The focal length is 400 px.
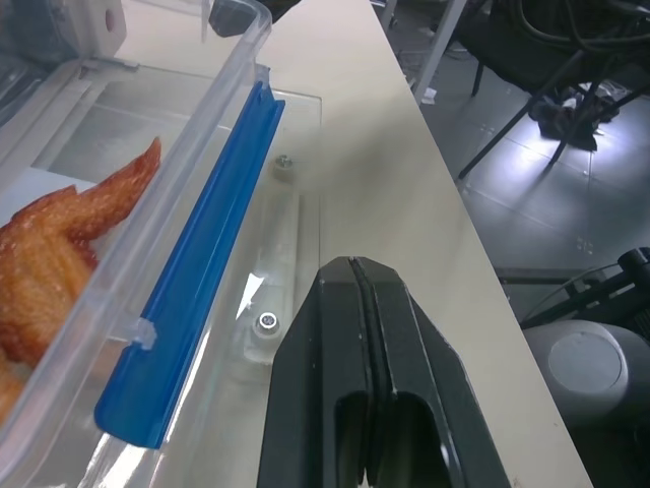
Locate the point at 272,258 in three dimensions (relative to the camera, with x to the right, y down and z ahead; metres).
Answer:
(-0.028, 0.007, 0.219)

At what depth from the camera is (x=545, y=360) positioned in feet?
1.22

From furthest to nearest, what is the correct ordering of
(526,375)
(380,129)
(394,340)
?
(380,129)
(526,375)
(394,340)

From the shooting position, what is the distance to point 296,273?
21.5 centimetres

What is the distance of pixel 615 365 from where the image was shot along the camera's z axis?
333 mm

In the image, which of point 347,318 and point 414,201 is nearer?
point 347,318

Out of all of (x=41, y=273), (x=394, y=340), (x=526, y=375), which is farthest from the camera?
(x=526, y=375)

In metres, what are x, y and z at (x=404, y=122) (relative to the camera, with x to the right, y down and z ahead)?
(0.066, -0.101, 0.329)

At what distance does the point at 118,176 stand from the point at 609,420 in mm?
412

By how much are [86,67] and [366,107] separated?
20.4 cm

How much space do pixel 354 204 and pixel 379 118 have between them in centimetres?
10.5

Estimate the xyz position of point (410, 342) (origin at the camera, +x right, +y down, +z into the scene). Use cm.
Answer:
(1.4, 1.6, 6.5)

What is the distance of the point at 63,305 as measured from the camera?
139 mm

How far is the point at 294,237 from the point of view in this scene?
0.761ft

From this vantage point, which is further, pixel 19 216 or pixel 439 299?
pixel 439 299

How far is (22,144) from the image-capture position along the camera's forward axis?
0.691 feet

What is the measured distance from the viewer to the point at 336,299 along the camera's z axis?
73 millimetres

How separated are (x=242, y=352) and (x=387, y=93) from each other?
268mm

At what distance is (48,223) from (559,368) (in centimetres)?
40.1

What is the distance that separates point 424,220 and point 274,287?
113 millimetres

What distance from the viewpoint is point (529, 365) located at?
212 millimetres

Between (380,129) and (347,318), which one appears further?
(380,129)

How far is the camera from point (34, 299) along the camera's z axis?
139 millimetres
